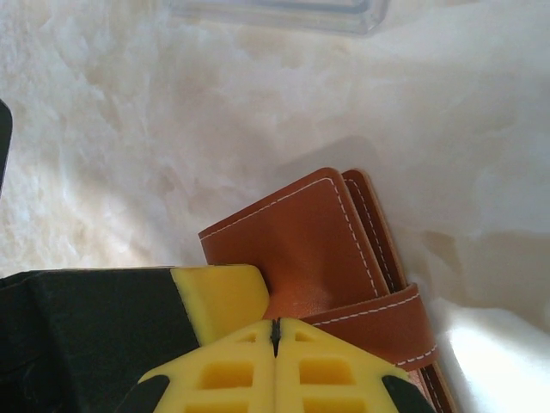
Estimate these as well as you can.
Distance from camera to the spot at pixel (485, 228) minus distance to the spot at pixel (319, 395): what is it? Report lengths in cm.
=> 3.8 cm farther.
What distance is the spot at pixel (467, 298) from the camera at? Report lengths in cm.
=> Estimated at 10.0 cm.
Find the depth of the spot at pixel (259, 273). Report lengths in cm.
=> Depth: 12.3 cm.
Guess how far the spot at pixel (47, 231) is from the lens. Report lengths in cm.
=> About 28.0 cm from the camera.
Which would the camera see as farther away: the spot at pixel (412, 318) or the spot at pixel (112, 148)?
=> Looks like the spot at pixel (112, 148).
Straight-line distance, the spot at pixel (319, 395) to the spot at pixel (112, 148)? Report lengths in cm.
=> Around 19.5 cm, point to point.
